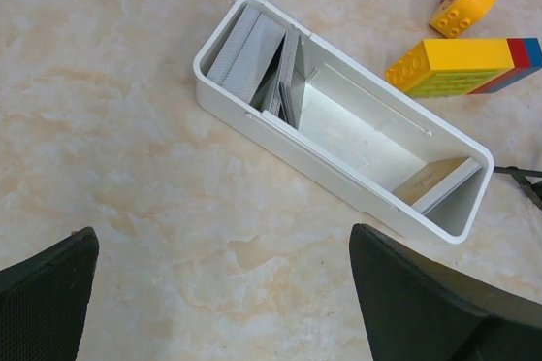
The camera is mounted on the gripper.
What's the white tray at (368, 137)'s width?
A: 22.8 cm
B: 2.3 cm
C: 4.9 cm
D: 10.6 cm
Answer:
D: 10.6 cm
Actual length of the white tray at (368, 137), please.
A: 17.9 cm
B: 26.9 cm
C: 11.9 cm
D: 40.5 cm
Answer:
B: 26.9 cm
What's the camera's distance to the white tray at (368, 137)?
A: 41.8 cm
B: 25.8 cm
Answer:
A: 41.8 cm
